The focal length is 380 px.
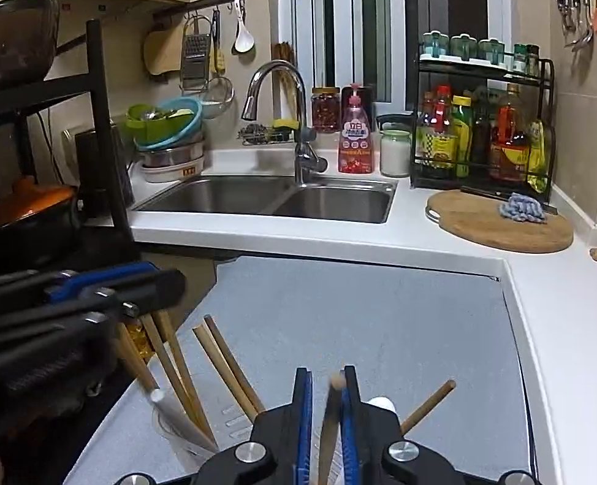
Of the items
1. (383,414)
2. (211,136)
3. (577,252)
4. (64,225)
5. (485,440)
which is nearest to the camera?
(383,414)

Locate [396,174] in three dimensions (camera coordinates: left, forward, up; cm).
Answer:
(-29.3, 109.7, 21.0)

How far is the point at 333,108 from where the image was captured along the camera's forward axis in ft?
3.80

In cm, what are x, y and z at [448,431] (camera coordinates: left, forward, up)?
(-16.1, 34.3, -20.0)

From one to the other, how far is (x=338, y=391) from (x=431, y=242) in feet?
2.02

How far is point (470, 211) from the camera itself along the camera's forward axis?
77.3cm

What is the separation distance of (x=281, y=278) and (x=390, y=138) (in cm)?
62.8

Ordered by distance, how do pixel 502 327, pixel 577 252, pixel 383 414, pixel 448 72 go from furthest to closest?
1. pixel 448 72
2. pixel 577 252
3. pixel 502 327
4. pixel 383 414

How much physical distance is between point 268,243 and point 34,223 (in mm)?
486

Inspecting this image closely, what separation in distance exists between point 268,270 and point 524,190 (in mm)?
720

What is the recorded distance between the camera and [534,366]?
0.35m

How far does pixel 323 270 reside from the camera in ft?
2.23

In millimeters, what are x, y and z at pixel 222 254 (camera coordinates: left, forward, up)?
(161, 792, -23)

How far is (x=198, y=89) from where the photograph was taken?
1251mm

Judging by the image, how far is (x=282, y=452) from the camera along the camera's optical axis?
0.08m

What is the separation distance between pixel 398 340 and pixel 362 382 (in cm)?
9.3

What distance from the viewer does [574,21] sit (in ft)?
2.01

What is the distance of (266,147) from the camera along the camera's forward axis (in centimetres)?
127.1

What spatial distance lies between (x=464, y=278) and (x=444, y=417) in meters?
0.32

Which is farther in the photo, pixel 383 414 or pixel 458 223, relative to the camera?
pixel 458 223

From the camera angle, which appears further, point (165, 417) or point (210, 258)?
point (210, 258)

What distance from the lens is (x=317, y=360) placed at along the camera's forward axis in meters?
0.47

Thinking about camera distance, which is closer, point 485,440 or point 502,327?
point 485,440
